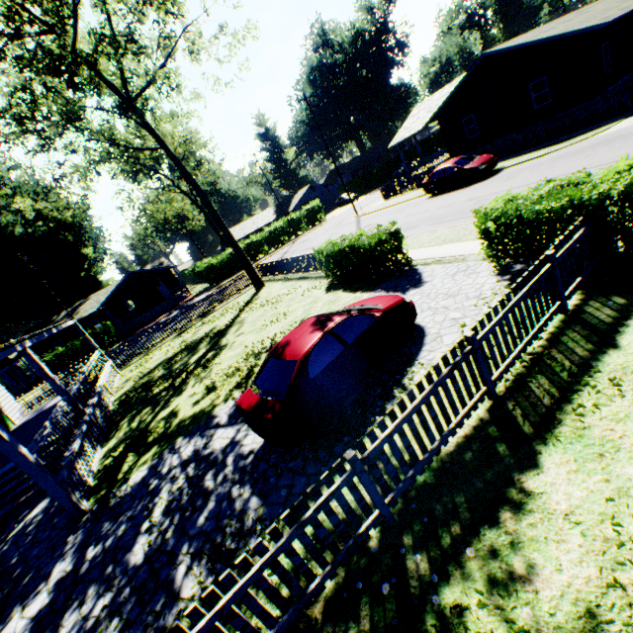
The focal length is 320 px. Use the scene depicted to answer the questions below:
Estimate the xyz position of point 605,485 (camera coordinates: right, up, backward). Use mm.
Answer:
(3140, -1831, -3436)

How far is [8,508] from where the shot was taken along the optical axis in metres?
9.82

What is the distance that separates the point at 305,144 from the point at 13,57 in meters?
70.9

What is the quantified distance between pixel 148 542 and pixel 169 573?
1.09m

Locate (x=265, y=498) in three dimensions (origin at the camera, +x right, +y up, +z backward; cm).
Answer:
(-90, -321, -557)

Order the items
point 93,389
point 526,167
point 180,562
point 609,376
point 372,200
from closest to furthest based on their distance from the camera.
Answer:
point 609,376 < point 180,562 < point 93,389 < point 526,167 < point 372,200

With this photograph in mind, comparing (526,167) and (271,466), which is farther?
(526,167)

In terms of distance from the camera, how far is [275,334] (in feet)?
42.5

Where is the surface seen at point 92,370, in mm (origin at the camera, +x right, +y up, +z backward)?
(-11723, -2821, -16562)

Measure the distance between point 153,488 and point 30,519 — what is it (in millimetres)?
5023

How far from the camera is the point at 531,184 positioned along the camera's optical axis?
14016 mm

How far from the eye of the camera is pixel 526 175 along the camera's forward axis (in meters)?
15.6

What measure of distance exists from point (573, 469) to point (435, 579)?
2.04 m

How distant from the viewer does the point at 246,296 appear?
2377 centimetres

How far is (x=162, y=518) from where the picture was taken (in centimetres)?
642

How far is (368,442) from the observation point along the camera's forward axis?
5574mm

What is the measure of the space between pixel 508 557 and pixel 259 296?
19452 mm

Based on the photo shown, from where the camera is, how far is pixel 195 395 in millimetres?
11430

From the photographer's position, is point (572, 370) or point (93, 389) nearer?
point (572, 370)

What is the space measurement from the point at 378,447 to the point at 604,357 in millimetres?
3816

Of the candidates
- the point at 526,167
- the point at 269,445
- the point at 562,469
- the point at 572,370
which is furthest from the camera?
the point at 526,167

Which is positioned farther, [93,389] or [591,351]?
[93,389]

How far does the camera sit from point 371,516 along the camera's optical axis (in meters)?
4.06
